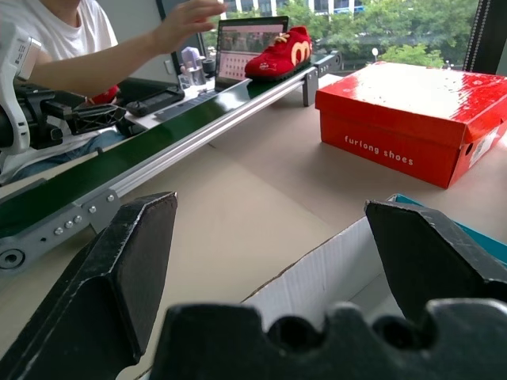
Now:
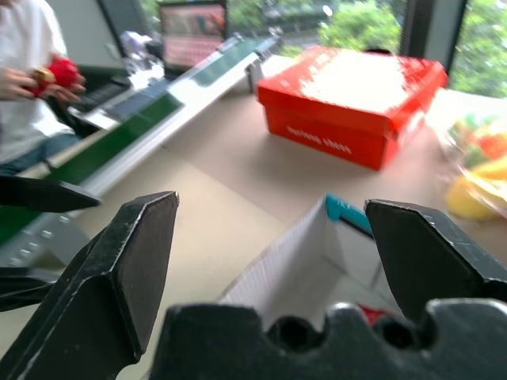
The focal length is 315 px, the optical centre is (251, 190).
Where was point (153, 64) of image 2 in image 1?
[206, 80]
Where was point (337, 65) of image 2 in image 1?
[401, 77]
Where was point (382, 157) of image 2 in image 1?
[451, 173]
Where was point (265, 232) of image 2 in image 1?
[315, 236]
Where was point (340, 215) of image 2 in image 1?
hidden
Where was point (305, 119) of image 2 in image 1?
[364, 127]
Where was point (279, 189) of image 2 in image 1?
[331, 196]
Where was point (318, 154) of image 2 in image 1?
[375, 166]
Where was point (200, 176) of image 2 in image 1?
[247, 177]
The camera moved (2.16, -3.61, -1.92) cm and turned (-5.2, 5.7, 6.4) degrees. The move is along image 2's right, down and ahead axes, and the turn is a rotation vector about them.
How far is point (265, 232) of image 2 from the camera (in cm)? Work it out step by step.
Same point in image 1: (315, 236)
Lens distortion: small
Without the rotation = (315, 236) rotated by (5.2, -5.7, -6.4) degrees = (286, 201)
Parallax in y = 201 - 232 = -31 px
Pixels from centre = 201 - 190 = 11 px
Depth = (focal length * move down - pixels from centre * move ahead) / parallax = (315 * (-3.61) - 11 * (-1.92)) / (-31) = (-1137.15 - (-21.12)) / (-31) = -1116.03 / (-31) = 36.0 cm
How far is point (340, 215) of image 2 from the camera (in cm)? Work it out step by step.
Same point in image 1: hidden, so can't triangulate
Depth ≈ 25.7 cm
